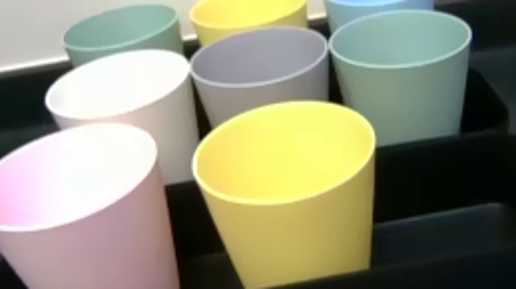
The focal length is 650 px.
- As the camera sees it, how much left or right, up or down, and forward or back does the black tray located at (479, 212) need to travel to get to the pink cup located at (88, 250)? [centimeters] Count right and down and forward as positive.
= -17.8, 0.6, -10.6
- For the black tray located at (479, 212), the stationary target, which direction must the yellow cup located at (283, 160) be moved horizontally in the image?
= right
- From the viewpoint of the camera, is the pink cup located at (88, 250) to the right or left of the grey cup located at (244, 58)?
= left
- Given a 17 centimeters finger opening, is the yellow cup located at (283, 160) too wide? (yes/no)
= No.
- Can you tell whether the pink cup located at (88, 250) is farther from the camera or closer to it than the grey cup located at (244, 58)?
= closer
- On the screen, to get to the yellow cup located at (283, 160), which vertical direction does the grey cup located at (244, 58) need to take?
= down
